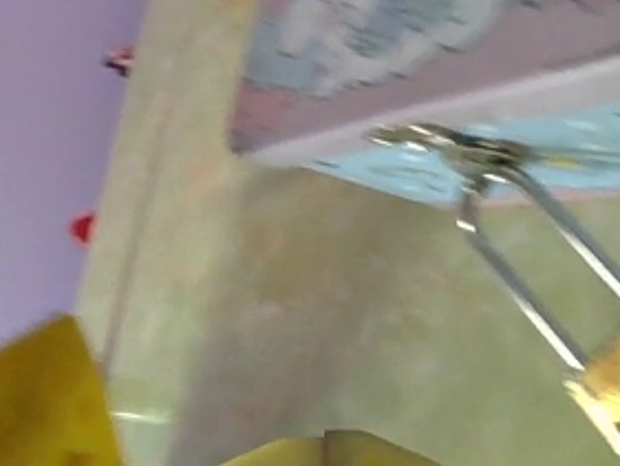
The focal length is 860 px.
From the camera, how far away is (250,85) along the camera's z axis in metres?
0.26

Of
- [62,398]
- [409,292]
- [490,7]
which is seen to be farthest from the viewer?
[409,292]

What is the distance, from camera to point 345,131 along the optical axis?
0.19m

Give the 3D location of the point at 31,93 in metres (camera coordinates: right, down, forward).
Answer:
(-0.266, -0.133, 0.810)

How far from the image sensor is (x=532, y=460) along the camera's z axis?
0.738 ft

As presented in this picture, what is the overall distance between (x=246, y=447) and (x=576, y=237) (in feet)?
0.69

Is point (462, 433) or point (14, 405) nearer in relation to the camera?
point (14, 405)

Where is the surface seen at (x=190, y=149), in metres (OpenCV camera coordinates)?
(-0.076, -0.054, 0.548)

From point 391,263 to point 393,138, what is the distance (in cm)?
12.1

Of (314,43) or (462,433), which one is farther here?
(462,433)

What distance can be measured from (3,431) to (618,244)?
5.91 inches

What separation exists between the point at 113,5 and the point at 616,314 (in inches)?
29.42

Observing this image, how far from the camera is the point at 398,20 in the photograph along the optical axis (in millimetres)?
184

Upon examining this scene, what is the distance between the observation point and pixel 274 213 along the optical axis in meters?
0.41

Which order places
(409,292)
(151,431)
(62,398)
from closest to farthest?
(62,398), (409,292), (151,431)

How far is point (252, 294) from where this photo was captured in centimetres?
40.7

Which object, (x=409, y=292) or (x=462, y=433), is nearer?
(x=462, y=433)

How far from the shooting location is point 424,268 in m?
0.29

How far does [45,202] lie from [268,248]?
0.46m

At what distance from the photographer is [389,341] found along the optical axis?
0.971 feet

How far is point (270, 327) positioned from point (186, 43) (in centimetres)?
31.2

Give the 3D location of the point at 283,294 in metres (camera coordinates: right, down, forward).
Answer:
(-0.011, 0.026, 0.377)

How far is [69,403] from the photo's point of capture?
0.598ft
